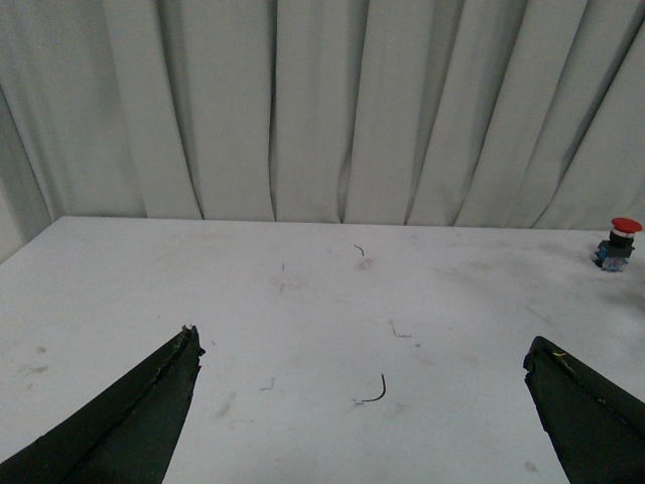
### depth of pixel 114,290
Approx. 51.9 centimeters

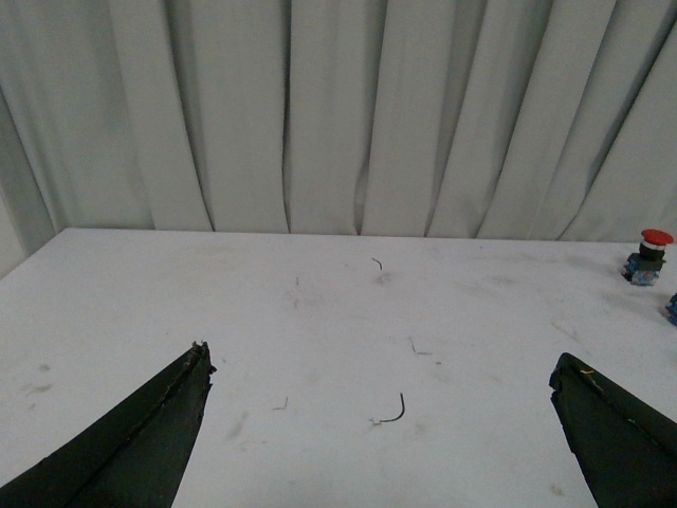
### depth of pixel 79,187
Approx. 64.0 centimeters

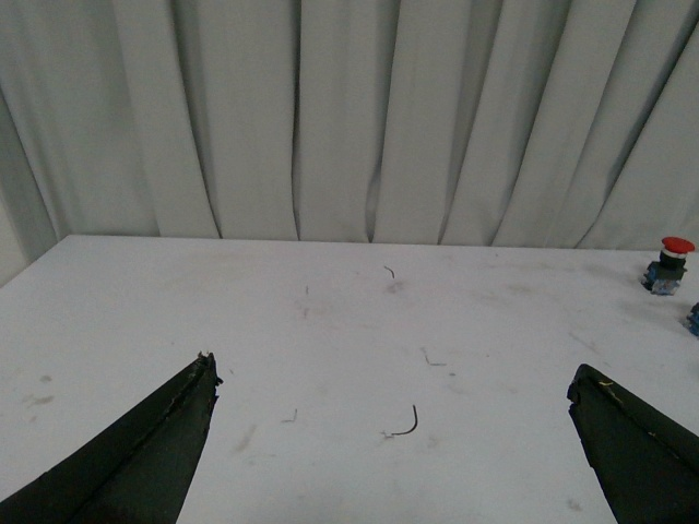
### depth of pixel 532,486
Approx. 35.2 centimeters

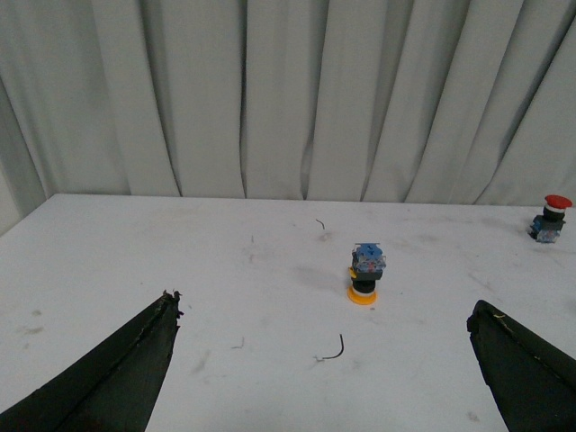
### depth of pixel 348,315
Approx. 44.5 centimeters

